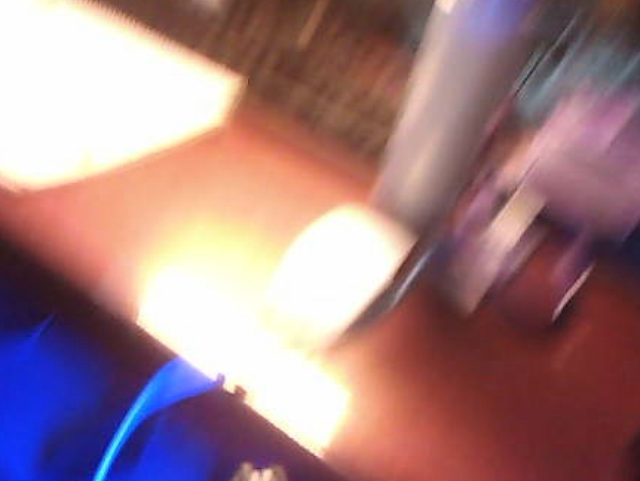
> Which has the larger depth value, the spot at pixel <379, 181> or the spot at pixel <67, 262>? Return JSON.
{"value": "spot at pixel <379, 181>"}
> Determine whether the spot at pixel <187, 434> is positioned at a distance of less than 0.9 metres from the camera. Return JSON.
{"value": true}
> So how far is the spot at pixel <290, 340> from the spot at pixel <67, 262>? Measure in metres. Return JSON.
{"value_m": 0.139}
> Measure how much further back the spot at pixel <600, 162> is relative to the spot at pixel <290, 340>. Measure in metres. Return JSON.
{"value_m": 0.164}
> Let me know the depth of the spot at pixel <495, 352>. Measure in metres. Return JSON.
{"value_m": 0.430}
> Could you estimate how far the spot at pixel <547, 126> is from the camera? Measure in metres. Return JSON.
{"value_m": 0.571}
